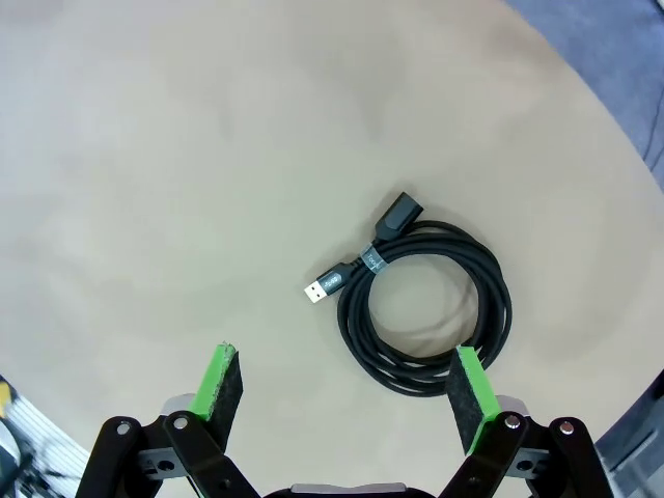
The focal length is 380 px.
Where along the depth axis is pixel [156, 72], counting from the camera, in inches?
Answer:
The camera is 8.7 inches from pixel [156, 72].
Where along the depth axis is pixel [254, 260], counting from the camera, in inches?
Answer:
The camera is 10.2 inches from pixel [254, 260].
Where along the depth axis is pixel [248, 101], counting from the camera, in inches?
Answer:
The camera is 8.9 inches from pixel [248, 101].
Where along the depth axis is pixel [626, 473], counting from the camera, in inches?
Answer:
The camera is 41.0 inches from pixel [626, 473].
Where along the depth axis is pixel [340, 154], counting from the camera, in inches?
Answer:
The camera is 9.3 inches from pixel [340, 154].
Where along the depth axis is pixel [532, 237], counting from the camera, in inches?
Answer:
The camera is 9.7 inches from pixel [532, 237].
